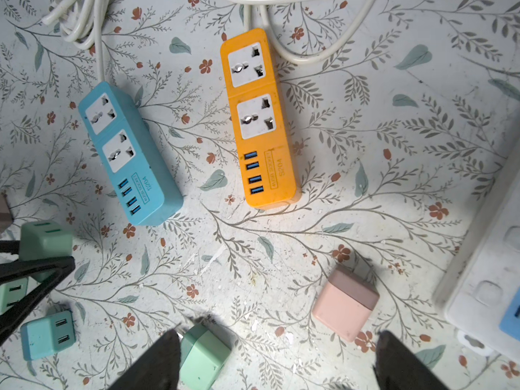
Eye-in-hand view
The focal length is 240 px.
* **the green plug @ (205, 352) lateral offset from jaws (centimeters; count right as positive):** -6.6
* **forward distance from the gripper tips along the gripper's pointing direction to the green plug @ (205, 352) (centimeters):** 8.4
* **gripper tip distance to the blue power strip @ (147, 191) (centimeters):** 21.5
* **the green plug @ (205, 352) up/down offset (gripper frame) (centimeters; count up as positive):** -13.0
